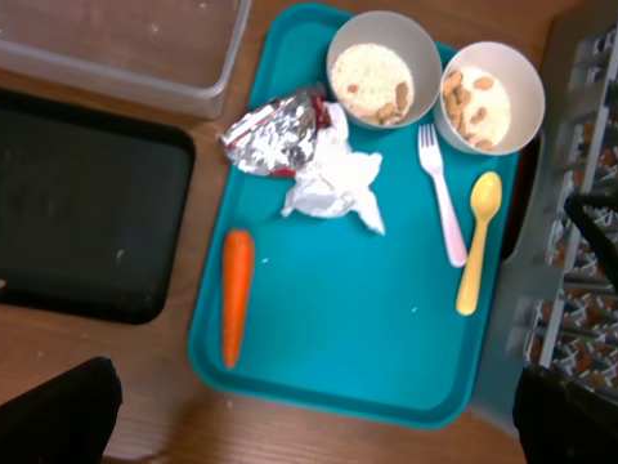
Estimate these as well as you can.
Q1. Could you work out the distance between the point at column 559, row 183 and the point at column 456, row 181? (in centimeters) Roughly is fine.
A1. about 10cm

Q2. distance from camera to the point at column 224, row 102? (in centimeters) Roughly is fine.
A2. about 44cm

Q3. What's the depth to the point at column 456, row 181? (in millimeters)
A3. about 467mm

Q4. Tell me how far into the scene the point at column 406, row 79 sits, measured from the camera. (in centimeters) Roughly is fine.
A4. about 46cm

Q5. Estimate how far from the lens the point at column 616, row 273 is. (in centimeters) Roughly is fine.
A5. about 27cm

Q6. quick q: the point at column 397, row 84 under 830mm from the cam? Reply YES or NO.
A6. YES

